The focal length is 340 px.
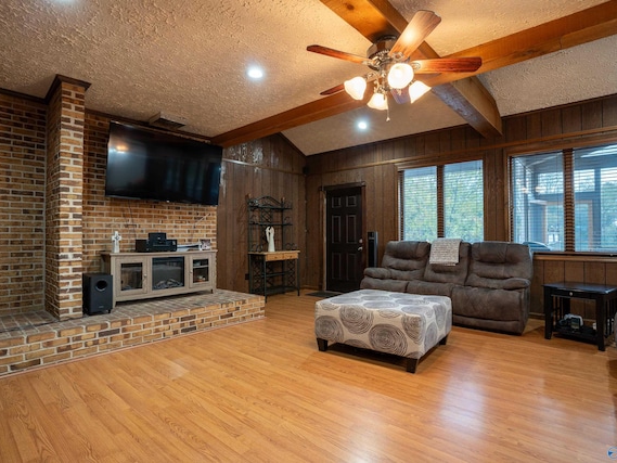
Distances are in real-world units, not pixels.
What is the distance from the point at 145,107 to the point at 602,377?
514 cm

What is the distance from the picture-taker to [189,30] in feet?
8.47

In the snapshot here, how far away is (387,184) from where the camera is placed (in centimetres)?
588

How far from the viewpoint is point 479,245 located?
4526 mm

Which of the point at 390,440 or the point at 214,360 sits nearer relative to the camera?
the point at 390,440

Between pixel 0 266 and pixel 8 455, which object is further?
pixel 0 266

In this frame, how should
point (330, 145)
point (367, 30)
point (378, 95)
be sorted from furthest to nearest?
point (330, 145)
point (378, 95)
point (367, 30)

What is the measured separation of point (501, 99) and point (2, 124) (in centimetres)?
564

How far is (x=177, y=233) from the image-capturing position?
493 centimetres

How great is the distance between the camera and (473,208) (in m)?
5.05

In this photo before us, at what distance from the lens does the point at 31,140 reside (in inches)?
148

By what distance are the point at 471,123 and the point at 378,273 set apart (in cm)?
231

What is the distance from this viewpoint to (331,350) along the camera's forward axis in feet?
10.7

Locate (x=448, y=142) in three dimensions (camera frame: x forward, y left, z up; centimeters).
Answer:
(522, -211, 134)

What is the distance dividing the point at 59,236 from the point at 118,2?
7.31 ft

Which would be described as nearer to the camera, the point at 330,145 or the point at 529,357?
the point at 529,357

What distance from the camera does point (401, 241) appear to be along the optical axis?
211 inches

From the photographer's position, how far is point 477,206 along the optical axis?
5016 millimetres

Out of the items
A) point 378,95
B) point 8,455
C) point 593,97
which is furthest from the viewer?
point 593,97

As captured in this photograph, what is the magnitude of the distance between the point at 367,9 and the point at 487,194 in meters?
3.62

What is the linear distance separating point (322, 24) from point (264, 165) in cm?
384

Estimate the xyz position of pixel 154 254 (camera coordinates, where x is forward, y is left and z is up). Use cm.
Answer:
(418, 187, -28)

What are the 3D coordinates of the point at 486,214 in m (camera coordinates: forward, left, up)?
(4.88, -2.50, 0.24)
